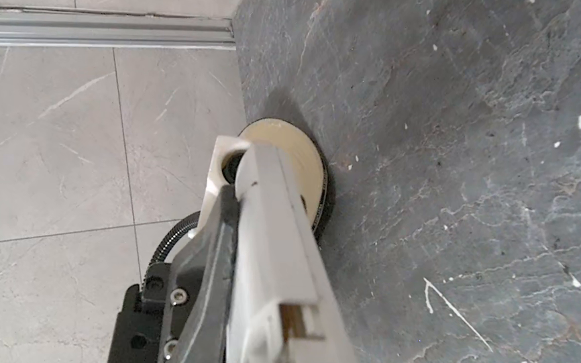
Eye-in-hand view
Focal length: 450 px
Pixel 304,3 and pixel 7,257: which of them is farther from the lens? pixel 7,257
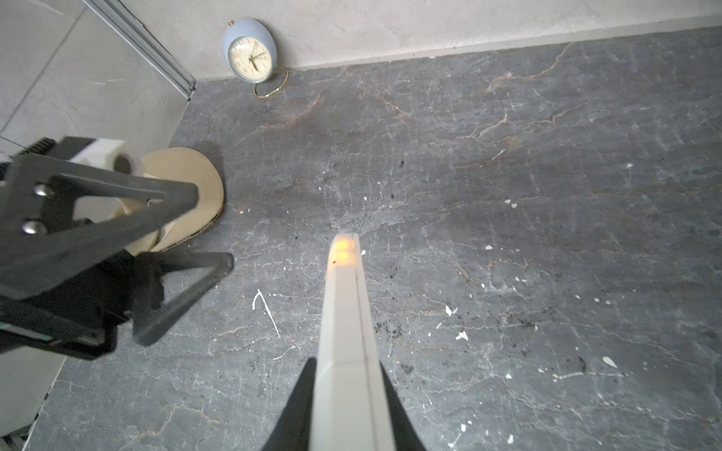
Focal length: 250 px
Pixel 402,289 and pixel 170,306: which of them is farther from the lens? pixel 402,289
